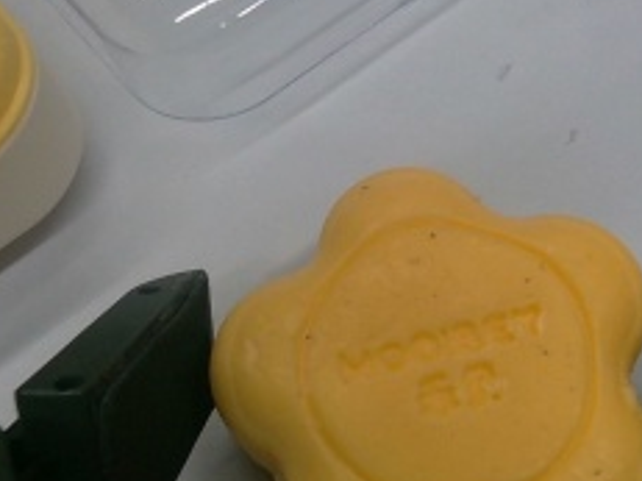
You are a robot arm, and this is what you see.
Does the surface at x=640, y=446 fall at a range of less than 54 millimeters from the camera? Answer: No.
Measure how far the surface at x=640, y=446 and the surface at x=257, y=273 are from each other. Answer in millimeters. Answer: Around 76 millimeters.
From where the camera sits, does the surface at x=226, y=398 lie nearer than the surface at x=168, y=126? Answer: Yes.
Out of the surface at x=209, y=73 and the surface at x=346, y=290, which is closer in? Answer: The surface at x=346, y=290.
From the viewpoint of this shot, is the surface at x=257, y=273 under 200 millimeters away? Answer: Yes.
